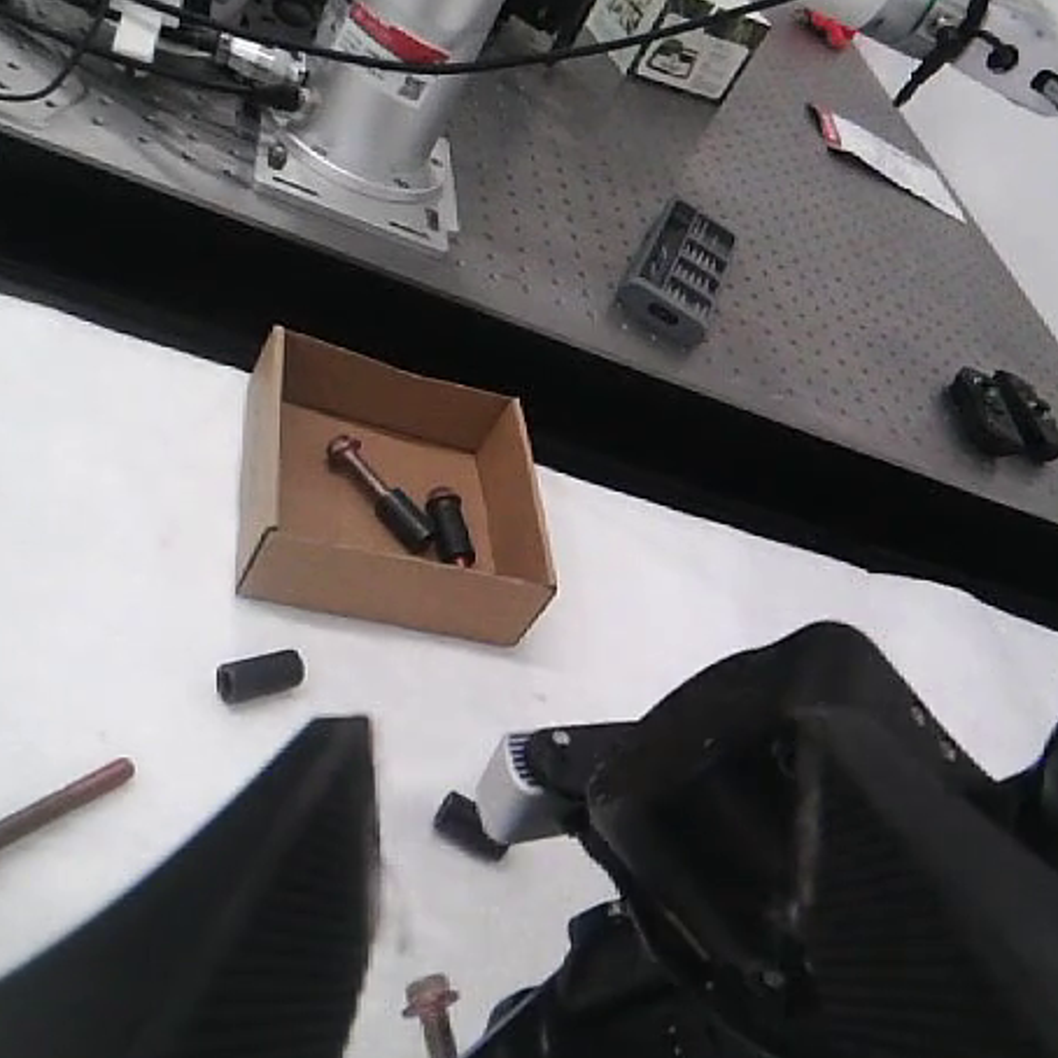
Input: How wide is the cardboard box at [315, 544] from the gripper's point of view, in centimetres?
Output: 16
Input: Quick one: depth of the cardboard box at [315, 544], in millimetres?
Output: 518
